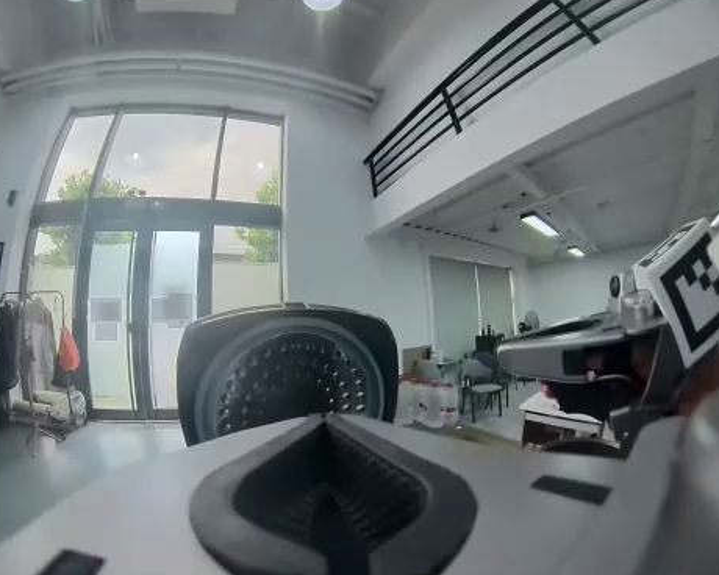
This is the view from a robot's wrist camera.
Question: What's the distance from my viewpoint to the lid at [283, 367]?
Answer: 0.8ft

Question: what's the real distance the spot at [430, 422] to the spot at [522, 391]
Answer: 8.0ft

Question: Which is farther away in this picture, the spot at [522, 391] or the spot at [266, 136]?
Answer: the spot at [522, 391]

